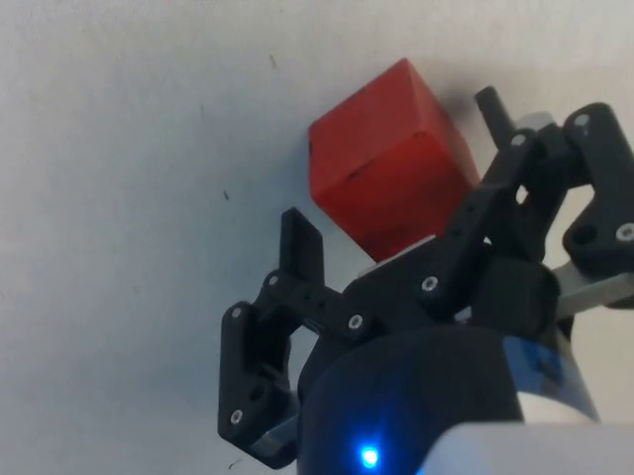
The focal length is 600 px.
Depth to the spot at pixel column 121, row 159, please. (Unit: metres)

0.266 metres.

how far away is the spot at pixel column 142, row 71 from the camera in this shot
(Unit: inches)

9.4 inches.

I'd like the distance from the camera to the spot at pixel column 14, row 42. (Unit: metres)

0.230 metres.

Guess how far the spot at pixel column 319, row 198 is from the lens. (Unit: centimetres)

21.9 centimetres.

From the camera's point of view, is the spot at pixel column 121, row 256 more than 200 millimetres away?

Yes.

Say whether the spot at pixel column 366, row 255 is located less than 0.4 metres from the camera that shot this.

Yes.

